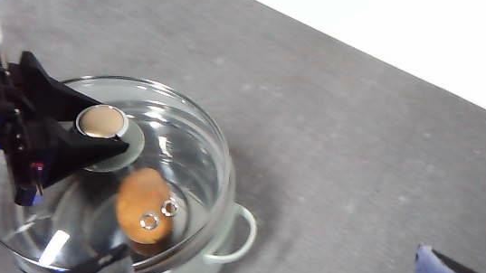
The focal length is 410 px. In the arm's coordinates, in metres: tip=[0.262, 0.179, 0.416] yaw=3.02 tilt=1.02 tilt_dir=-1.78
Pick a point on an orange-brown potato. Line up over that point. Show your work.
Orange-brown potato: pixel (140, 204)
Where the gripper would land: below the image
Offset right in the image ≈ -0.107 m
Offset up in the image ≈ 0.184 m
Image right, in the arm's axes = (cos(yaw), sin(yaw)) = (cos(3.02), sin(3.02)) = (-0.993, 0.121)
Image up, in the arm's axes = (-sin(yaw), cos(yaw)) = (-0.121, -0.993)
Move = offset right * image right + offset up * image up = -0.107 * (-0.993, 0.121) + 0.184 * (-0.121, -0.993) = (0.084, -0.196) m
Target = tip + move = (0.262, 0.179) + (0.084, -0.196) = (0.346, -0.017) m
Distance to move = sqrt(0.084^2 + (-0.196)^2) = 0.213 m
Lined up before moving (within 0.02 m)? 0.213 >= 0.02, so no
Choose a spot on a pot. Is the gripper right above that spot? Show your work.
Pot: pixel (223, 249)
Where the gripper would land: below the image
Offset right in the image ≈ -0.011 m
Offset up in the image ≈ 0.140 m
Image right, in the arm's axes = (cos(yaw), sin(yaw)) = (cos(3.02), sin(3.02)) = (-0.993, 0.121)
Image up, in the arm's axes = (-sin(yaw), cos(yaw)) = (-0.121, -0.993)
Move = offset right * image right + offset up * image up = -0.011 * (-0.993, 0.121) + 0.140 * (-0.121, -0.993) = (-0.006, -0.140) m
Target = tip + move = (0.262, 0.179) + (-0.006, -0.140) = (0.256, 0.039) m
Distance to move = sqrt((-0.006)^2 + (-0.140)^2) = 0.140 m
Lined up (within 0.02 m)? 0.140 >= 0.02, so no
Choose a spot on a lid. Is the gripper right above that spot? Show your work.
Lid: pixel (190, 141)
Where the gripper would land: below the image
Offset right in the image ≈ -0.064 m
Offset up in the image ≈ 0.271 m
Image right, in the arm's axes = (cos(yaw), sin(yaw)) = (cos(3.02), sin(3.02)) = (-0.993, 0.121)
Image up, in the arm's axes = (-sin(yaw), cos(yaw)) = (-0.121, -0.993)
Move = offset right * image right + offset up * image up = -0.064 * (-0.993, 0.121) + 0.271 * (-0.121, -0.993) = (0.031, -0.277) m
Target = tip + move = (0.262, 0.179) + (0.031, -0.277) = (0.293, -0.098) m
Distance to move = sqrt(0.031^2 + (-0.277)^2) = 0.279 m
Lined up (within 0.02 m)? 0.279 >= 0.02, so no
